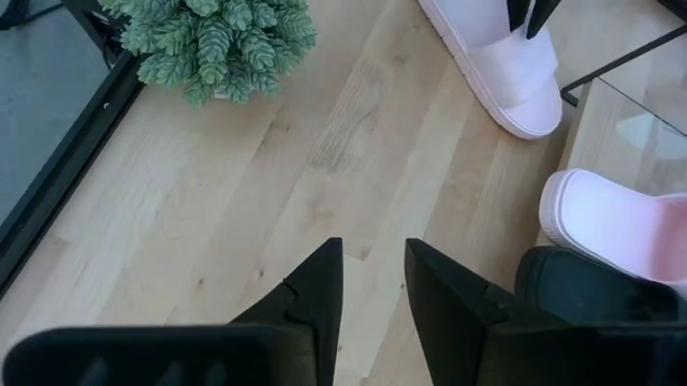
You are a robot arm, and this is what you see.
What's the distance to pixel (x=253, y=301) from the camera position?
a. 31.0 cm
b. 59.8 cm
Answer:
a
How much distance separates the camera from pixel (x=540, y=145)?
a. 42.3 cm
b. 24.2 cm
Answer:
a
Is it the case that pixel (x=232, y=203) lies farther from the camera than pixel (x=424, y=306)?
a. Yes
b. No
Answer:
a
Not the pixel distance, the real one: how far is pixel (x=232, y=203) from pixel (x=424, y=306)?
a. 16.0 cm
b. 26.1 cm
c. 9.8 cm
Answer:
b
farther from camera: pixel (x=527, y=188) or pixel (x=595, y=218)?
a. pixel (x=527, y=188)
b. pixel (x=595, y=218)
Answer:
a
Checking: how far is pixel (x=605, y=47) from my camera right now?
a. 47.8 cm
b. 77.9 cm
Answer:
a
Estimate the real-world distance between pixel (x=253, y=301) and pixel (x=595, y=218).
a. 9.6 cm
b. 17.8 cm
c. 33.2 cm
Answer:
c
